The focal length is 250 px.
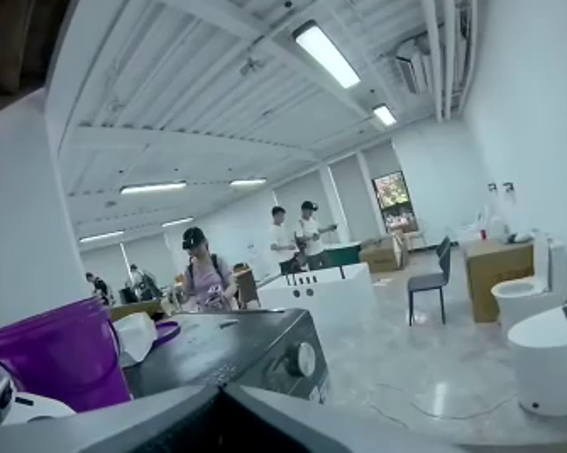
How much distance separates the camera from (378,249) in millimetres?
4772

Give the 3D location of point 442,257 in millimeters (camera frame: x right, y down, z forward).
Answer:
(1518, 259, 2312)

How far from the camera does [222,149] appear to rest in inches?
144.45

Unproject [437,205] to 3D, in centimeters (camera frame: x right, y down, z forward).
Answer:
(280.6, -42.8, 451.1)

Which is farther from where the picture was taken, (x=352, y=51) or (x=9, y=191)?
(x=352, y=51)

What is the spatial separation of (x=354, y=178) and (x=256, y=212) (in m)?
1.931

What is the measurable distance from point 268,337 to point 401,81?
4236mm

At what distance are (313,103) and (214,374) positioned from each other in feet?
12.702

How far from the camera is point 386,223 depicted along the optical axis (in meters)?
4.854

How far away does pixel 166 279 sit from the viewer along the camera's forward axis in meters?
4.254

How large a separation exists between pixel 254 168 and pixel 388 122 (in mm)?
2435

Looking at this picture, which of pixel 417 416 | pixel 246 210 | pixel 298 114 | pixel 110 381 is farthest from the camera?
pixel 246 210

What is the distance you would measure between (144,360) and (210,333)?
0.518ft

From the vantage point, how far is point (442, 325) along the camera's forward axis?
233.0cm

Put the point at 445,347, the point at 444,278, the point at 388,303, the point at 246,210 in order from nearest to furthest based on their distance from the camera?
the point at 445,347 → the point at 444,278 → the point at 388,303 → the point at 246,210

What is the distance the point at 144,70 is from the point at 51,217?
1409 mm

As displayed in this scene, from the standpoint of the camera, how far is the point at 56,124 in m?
1.472

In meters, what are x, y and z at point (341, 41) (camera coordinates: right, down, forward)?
(0.631, -1.839, 2.342)

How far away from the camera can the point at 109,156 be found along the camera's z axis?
8.928ft

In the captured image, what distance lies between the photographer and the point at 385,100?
13.365 ft

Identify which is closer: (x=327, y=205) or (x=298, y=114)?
(x=298, y=114)

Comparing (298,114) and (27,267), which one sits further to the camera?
(298,114)

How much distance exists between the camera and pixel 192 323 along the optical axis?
0.640 metres
